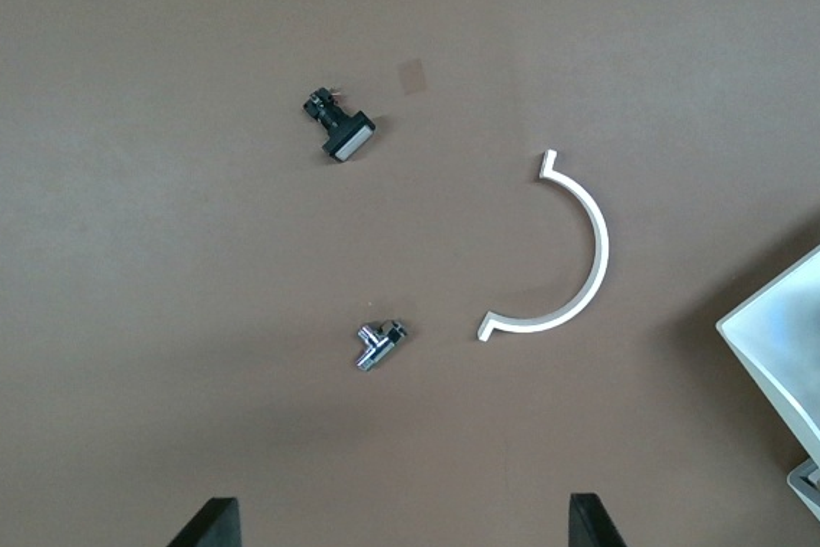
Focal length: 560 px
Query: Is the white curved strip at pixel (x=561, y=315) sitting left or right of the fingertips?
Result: right
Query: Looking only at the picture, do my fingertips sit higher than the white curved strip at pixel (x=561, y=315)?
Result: no
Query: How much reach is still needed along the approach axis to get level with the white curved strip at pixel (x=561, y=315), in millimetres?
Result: 386mm
